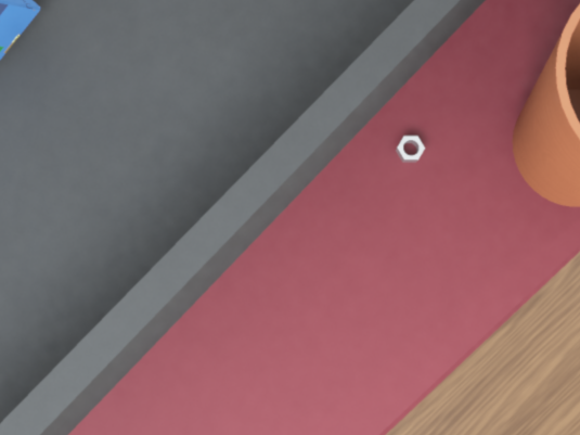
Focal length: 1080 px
1. From the camera, how far is the nut at (415, 143), in millimeters? Number only.
432
2. Any idea how far the nut at (415, 143) is from the surface at (256, 370), in millimeters? Number only.
110
3. Find the depth of the surface at (306, 419). Use millimeters. Number only.
415
4. Tell me the distance from the viewpoint to the surface at (256, 370). Use millimeters. Number only.
417
